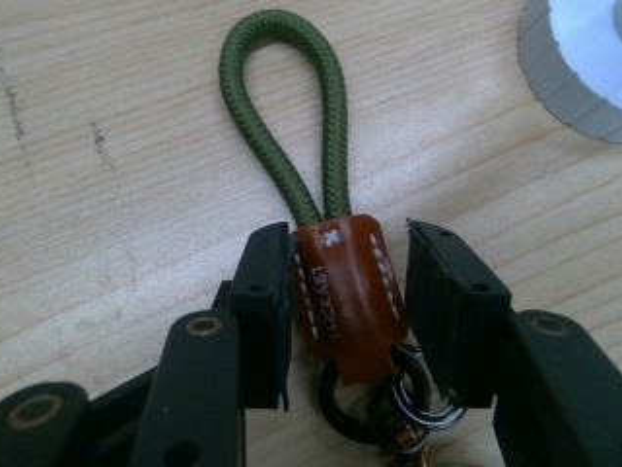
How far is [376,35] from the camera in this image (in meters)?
0.13

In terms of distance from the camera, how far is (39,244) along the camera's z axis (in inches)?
4.61

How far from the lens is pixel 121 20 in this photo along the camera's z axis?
12.6 cm

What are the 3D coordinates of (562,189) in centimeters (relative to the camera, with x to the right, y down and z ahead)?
(7.3, -1.3, 12.2)

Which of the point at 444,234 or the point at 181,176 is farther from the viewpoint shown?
the point at 181,176

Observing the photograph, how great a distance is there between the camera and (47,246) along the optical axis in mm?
117

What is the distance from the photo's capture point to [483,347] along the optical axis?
0.07 metres

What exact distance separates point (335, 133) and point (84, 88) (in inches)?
2.96

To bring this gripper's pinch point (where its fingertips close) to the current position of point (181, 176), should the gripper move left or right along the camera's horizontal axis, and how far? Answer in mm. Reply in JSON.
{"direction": "left", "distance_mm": 45}

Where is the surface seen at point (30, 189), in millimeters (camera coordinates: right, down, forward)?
(-80, -13, 119)

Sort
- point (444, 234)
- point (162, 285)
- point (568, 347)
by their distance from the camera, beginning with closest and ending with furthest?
point (568, 347), point (444, 234), point (162, 285)

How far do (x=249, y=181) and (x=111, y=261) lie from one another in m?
0.04

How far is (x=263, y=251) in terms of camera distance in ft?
0.28

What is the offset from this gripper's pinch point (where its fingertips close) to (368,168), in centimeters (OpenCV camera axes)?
(0.8, -2.6, 0.8)

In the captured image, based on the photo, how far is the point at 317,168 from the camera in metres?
0.12

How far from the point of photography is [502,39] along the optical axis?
12.8cm

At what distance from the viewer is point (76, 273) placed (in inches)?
4.58

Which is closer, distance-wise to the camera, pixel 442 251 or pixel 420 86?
pixel 442 251

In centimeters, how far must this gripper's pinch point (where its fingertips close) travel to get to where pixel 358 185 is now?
2.3

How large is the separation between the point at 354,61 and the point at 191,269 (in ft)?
0.25

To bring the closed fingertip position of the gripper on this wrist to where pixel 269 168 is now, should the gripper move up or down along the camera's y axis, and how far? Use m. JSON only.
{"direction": "up", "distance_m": 0.026}

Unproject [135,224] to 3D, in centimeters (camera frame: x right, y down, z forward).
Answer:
(-5.0, -0.2, 11.8)

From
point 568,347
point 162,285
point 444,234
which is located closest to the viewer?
point 568,347

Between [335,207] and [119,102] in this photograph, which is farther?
[119,102]

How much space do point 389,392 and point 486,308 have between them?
0.101 feet

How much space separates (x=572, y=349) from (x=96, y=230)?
115mm

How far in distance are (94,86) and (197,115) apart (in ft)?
0.10
